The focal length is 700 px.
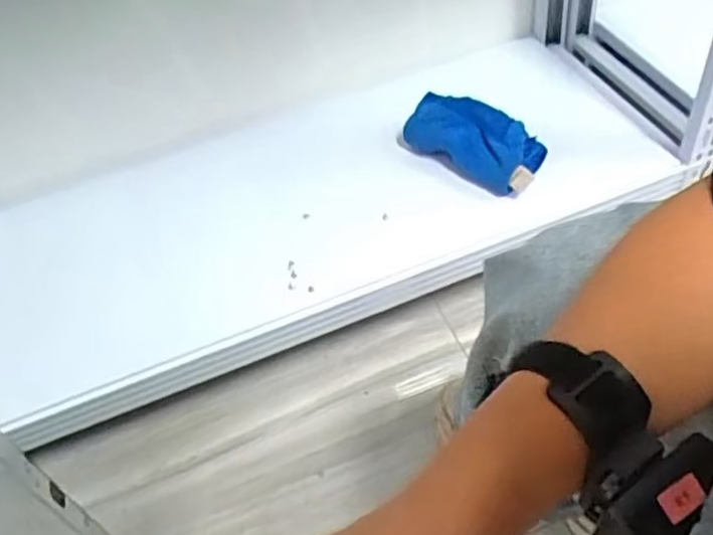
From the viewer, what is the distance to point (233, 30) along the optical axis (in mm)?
976

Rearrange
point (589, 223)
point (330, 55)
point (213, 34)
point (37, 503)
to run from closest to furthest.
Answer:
point (589, 223)
point (37, 503)
point (213, 34)
point (330, 55)

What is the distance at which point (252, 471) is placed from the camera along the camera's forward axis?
0.877m

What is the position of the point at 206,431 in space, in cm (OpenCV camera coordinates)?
(-19.6, 21.5, 91.5)

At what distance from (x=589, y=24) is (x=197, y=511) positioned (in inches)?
38.29

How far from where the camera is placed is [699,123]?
89.1 centimetres

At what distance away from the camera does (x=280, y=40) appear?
1.024m

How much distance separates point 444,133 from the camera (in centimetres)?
96.7

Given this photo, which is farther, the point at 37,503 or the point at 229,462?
the point at 229,462

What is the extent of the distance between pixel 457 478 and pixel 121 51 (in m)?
0.888

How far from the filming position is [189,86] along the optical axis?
1.083m

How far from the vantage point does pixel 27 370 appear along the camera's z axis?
1.175 meters

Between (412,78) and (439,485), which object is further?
(412,78)

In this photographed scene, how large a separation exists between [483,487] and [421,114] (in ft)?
2.581

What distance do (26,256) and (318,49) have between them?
555mm

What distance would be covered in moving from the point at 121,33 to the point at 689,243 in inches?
32.90

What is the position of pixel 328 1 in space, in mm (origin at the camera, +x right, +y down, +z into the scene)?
(-38, -363, 954)

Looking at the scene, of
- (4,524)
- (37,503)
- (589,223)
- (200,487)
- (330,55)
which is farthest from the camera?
(330,55)

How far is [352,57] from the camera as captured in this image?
1.133 m

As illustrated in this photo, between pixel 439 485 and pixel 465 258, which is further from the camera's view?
pixel 465 258

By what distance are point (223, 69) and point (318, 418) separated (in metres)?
0.536

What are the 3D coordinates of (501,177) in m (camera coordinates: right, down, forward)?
(0.189, -0.118, 0.915)

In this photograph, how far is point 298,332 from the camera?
872mm
